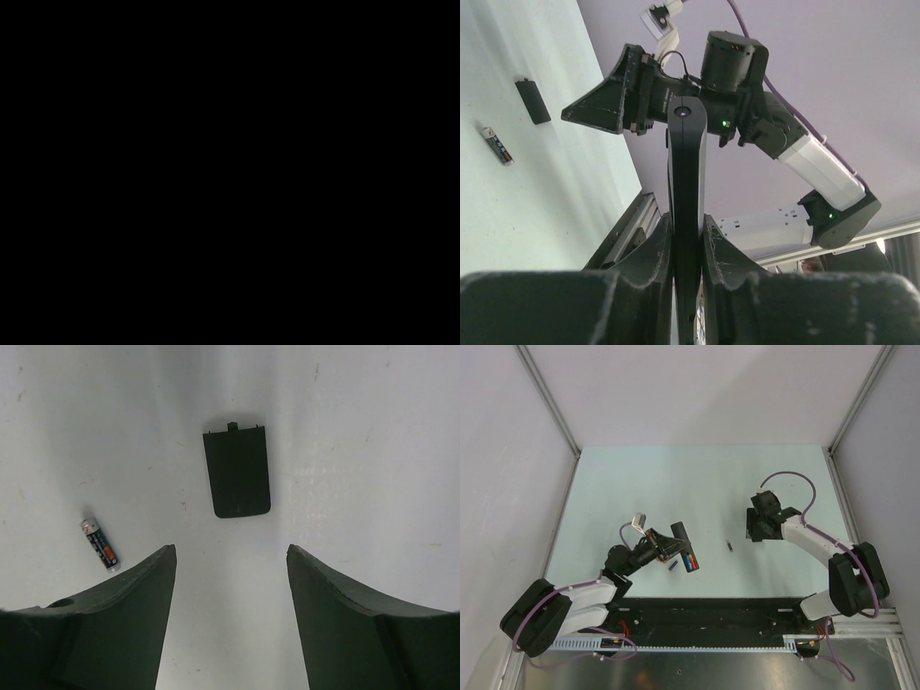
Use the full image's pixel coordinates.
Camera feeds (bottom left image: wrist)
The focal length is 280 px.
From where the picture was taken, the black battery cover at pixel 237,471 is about 7 inches away.
